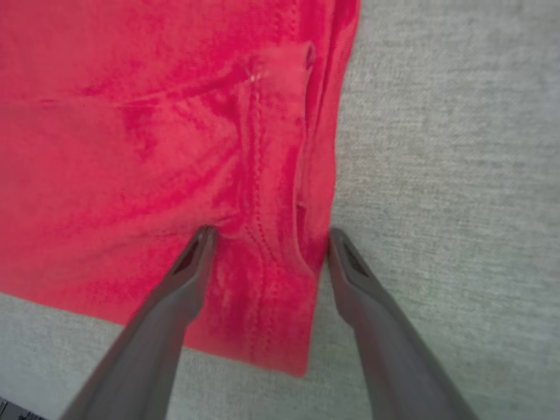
- camera proximity the spot at pixel [494, 366] vs the spot at pixel [17, 223]: The spot at pixel [494, 366]
- range to the red hem at [271, 263]: 9.8 cm
- estimated depth of the spot at pixel [554, 38]: 7.5 cm
- camera range to the spot at pixel [469, 144]: 8.3 cm
- lens-to-spot at pixel [271, 107] distance: 8.3 cm
- Euclidean the red hem at [271, 263]–the spot at pixel [271, 107]: 5.0 cm
- lens-to-spot at pixel [338, 261] distance: 8.6 cm
